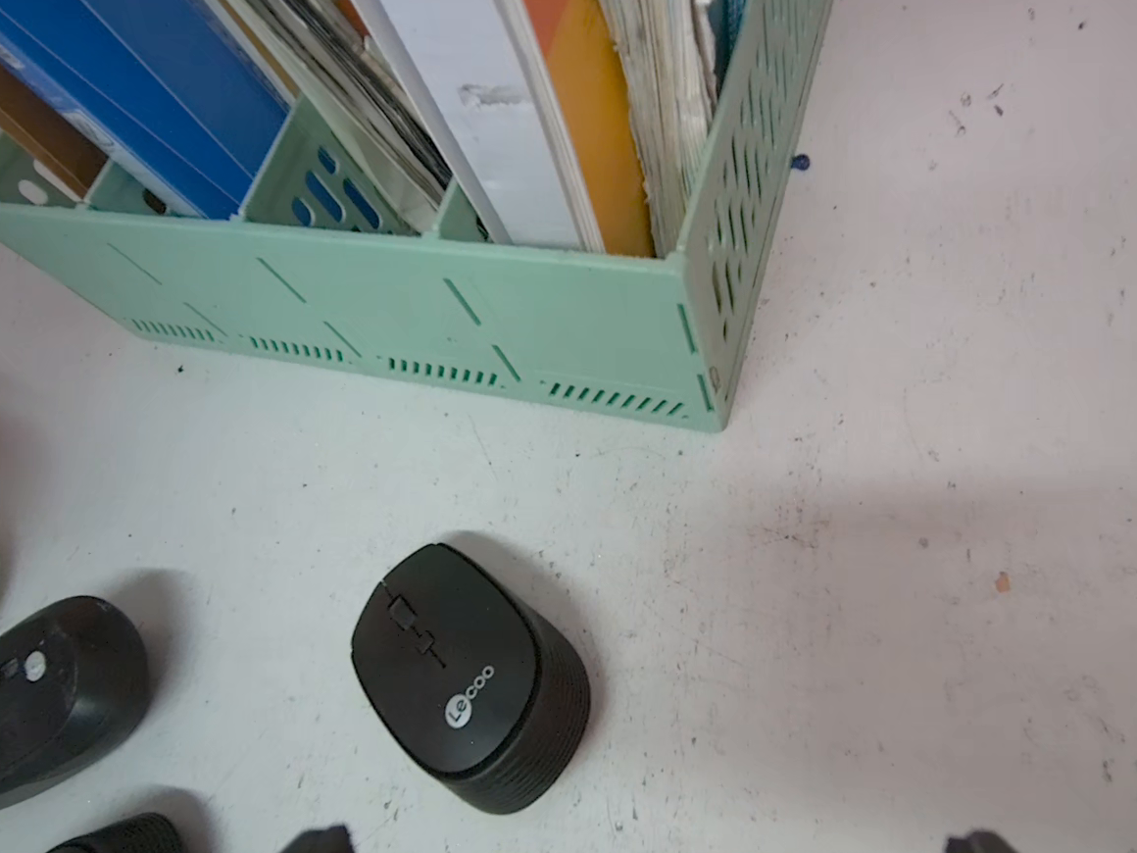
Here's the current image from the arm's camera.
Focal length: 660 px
What depth would a depth sensor at the camera report for the mint-green file organizer at <616, 335>?
[A] 21.5 cm
[B] 2.6 cm
[C] 5.3 cm
[D] 10.6 cm
A
The black mouse at <471, 675> is how far from the camera?
[A] 6.6 cm
[B] 11.9 cm
[C] 21.3 cm
[D] 38.3 cm
C
What's the end-to-end length of the black mouse at <471, 675>?
[A] 9.0 cm
[B] 4.2 cm
A
What is the true 3D distance from the black mouse at <471, 675> to the mint-green file organizer at <616, 335>?
[A] 8.0 cm
[B] 11.3 cm
B
